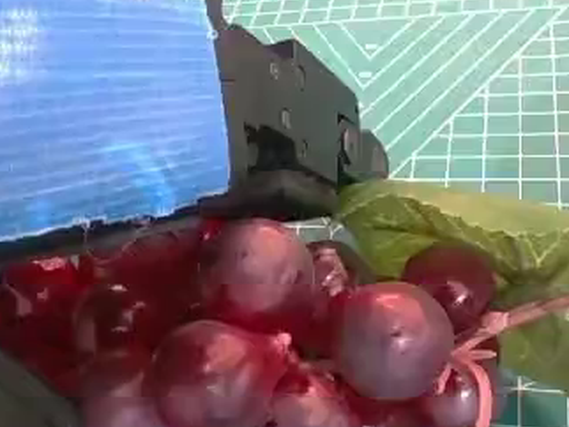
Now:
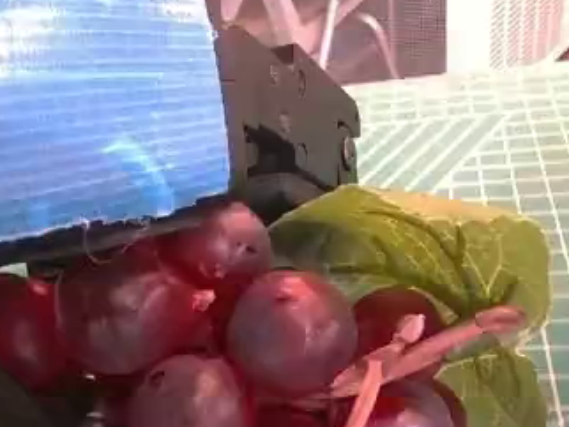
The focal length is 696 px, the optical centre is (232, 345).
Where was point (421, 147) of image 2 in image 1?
[460, 47]
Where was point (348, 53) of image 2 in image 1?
out of view
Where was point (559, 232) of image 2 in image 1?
out of view
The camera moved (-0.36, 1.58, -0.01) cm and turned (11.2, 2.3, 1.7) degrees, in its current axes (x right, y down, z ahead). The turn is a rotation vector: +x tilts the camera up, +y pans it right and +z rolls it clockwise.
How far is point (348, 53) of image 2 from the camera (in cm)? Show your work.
Match in image 1: out of view, so can't triangulate
Depth ≈ 139.3 cm
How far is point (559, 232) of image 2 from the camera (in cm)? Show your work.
Match in image 1: out of view, so can't triangulate
Depth ≈ 19.6 cm
